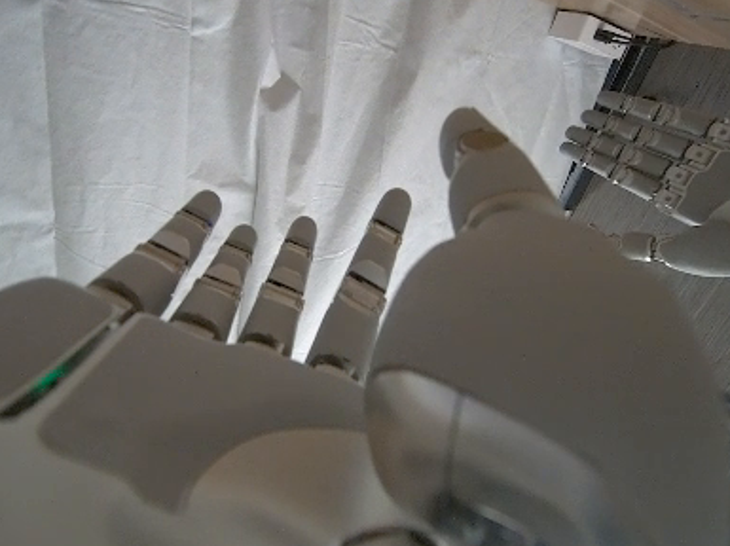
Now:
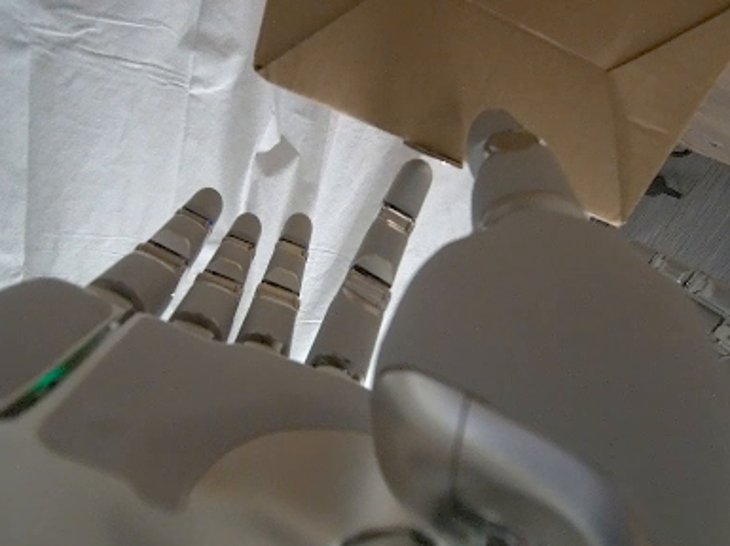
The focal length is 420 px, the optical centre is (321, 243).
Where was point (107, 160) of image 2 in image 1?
[121, 107]
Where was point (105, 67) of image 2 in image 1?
[111, 13]
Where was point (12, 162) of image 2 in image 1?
[34, 117]
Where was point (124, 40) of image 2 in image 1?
out of view
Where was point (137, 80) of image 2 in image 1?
[142, 24]
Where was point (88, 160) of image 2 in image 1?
[104, 109]
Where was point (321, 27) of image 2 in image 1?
out of view
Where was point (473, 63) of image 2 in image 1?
out of view
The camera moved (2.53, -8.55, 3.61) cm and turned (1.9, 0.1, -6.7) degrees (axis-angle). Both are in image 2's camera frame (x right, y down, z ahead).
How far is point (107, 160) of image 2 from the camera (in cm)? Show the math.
Match in image 1: (121, 107)
Lens distortion: small, but non-square pixels can throw off triangulation
Depth: about 56.4 cm
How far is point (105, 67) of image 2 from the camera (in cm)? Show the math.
Match in image 1: (111, 13)
Lens distortion: small, but non-square pixels can throw off triangulation
Depth: about 51.2 cm
